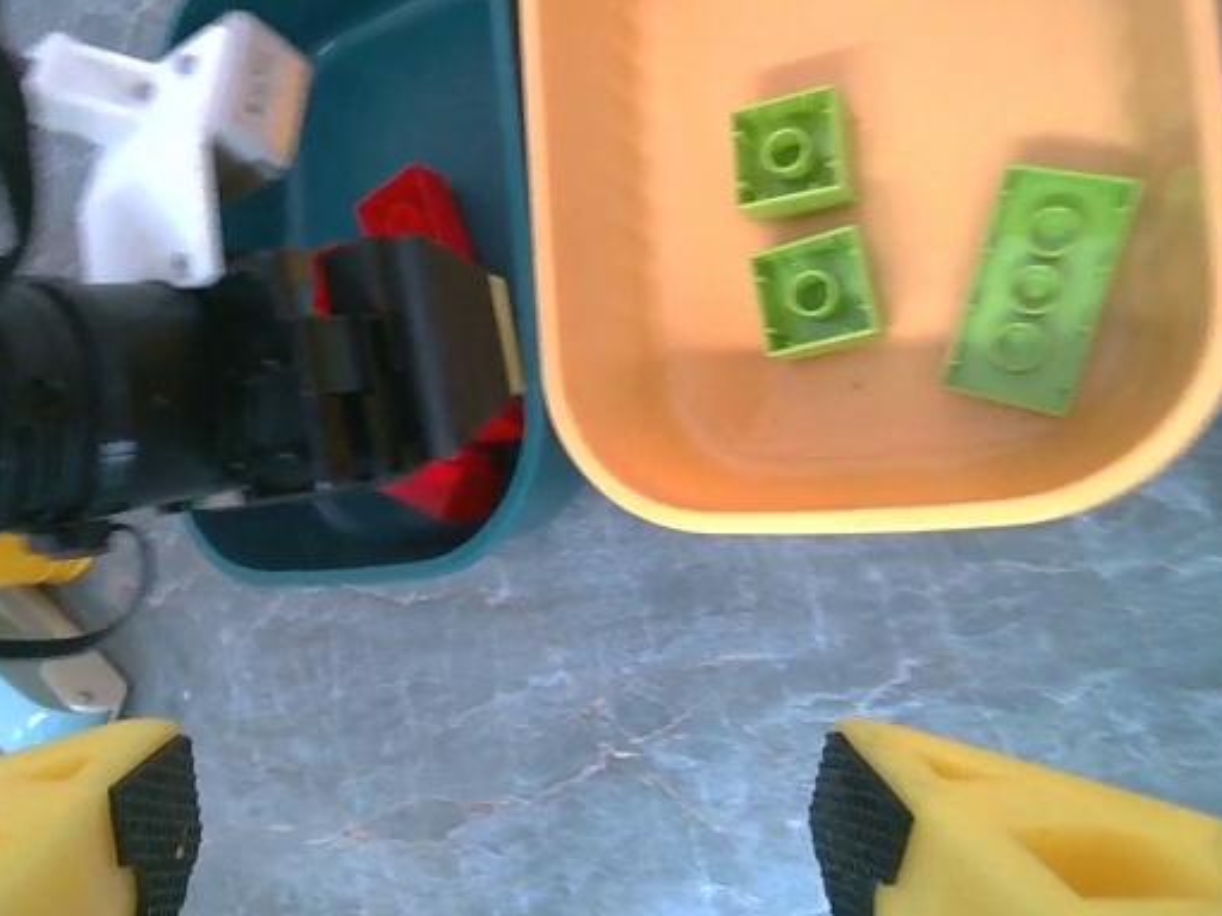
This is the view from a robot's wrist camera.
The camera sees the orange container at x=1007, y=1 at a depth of 26.7 centimetres.
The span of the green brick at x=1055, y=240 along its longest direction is 6.3 centimetres.
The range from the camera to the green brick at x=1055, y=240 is 24.9 centimetres.
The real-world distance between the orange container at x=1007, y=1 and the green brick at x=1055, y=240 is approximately 7.5 centimetres.
